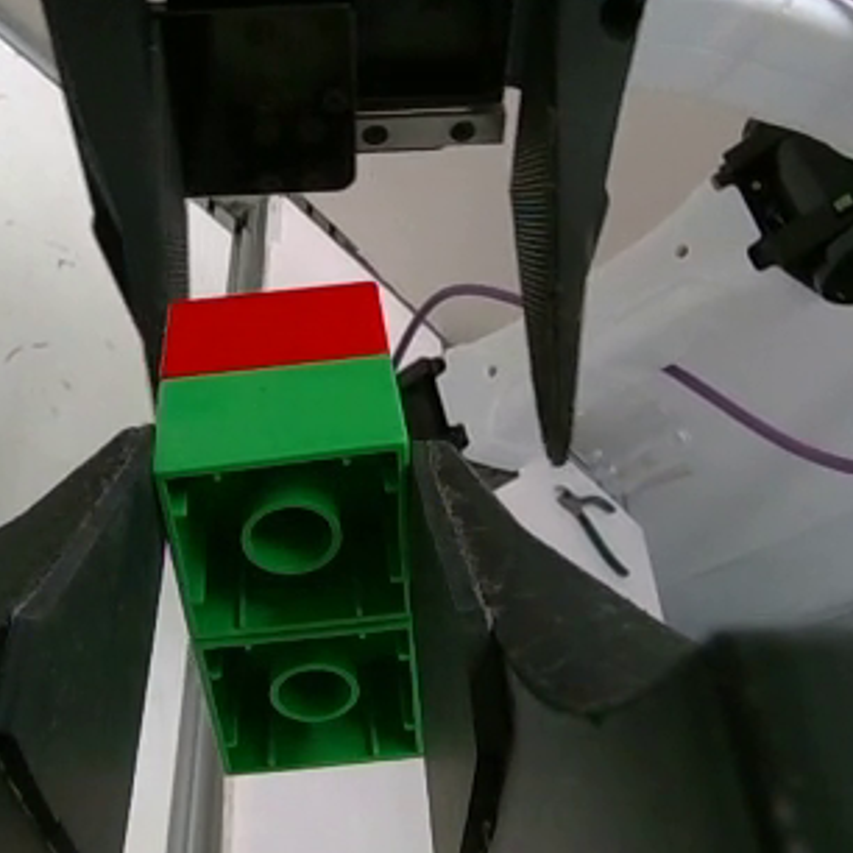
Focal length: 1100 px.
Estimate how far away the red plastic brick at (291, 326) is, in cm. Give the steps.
True span ≈ 3.1 cm
Endpoints: (164, 340), (380, 317)
Span in the image = √((380 - 164)² + (340 - 317)²) = 217 px
Depth = focal length · true span / span in the image = 1100 · 3.1 / 217 = 15.7 cm
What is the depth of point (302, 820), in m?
0.570
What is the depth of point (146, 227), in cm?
19.5
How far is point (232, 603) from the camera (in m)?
0.149
